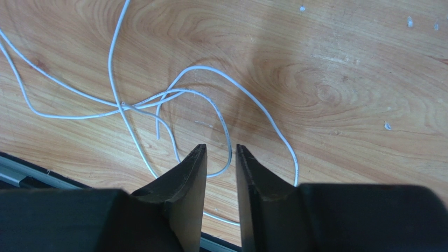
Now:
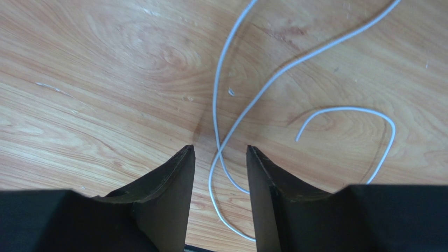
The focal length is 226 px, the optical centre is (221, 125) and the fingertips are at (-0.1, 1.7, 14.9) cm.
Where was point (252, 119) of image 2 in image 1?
[408, 153]
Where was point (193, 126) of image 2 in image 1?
[336, 159]
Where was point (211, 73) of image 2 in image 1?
[367, 108]
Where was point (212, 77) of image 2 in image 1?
[367, 112]
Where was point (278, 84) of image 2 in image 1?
out of view
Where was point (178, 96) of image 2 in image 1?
[325, 131]
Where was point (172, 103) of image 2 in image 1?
[318, 137]
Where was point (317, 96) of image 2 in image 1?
out of view
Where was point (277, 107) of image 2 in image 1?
[445, 142]
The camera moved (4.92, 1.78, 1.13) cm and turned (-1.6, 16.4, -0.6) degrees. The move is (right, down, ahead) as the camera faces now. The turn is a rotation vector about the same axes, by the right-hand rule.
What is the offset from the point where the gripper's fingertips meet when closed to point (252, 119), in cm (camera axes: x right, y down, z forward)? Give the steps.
Same point in image 1: (408, 153)
Lens distortion: small
With the camera's turn undone = (408, 153) rotated by (1.6, -16.4, 0.6) degrees = (317, 144)
Shift in x = 317 - 252 = 65 px
Pixels from centre = 317 - 221 = 96 px
Depth = (focal length · move right - pixels from centre · move ahead) / shift = (226 · 4.92 - 96 · 1.13) / 65 = (1111.92 - 108.48) / 65 = 1003.44 / 65 = 15.4 cm
Right of the camera = (x - centre x) · depth / focal length = (252 - 221) · 15.4 / 226 = 2.1 cm
Down from the camera = (y - centre y) · depth / focal length = (119 - 125) · 15.4 / 226 = -0.4 cm
Offset = (right, down, depth) - fingertips = (2.1, -0.4, 15.4) - (-0.1, 1.7, 14.9) = (2.2, -2.1, 0.5) cm
Between the fingers? no
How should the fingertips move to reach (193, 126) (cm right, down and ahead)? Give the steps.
Same point in image 1: (336, 159)
Lens distortion: small
With the camera's turn undone = (336, 159) rotated by (1.6, -16.4, 0.6) degrees = (263, 150)
Shift in x = 263 - 193 = 70 px
Pixels from centre = 263 - 221 = 42 px
Depth = (focal length · move right - pixels from centre · move ahead) / shift = (226 · 4.92 - 42 · 1.13) / 70 = (1111.92 - 47.46) / 70 = 1064.46 / 70 = 15.2 cm
Right of the camera = (x - centre x) · depth / focal length = (193 - 221) · 15.2 / 226 = -1.9 cm
Down from the camera = (y - centre y) · depth / focal length = (126 - 125) · 15.2 / 226 = 0.1 cm
Offset = (right, down, depth) - fingertips = (-1.9, 0.1, 15.2) - (-0.1, 1.7, 14.9) = (-1.8, -1.6, 0.3) cm
Between the fingers? maybe
